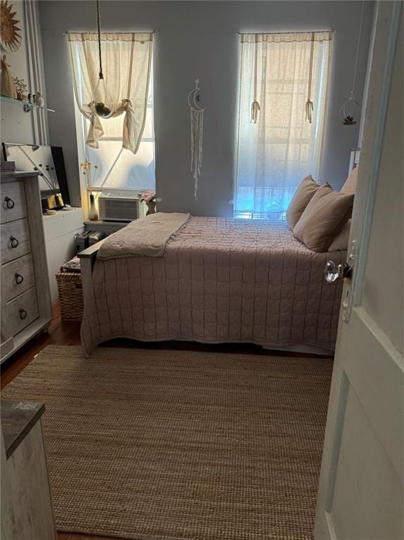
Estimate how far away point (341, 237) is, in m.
2.293
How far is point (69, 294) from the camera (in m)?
2.830
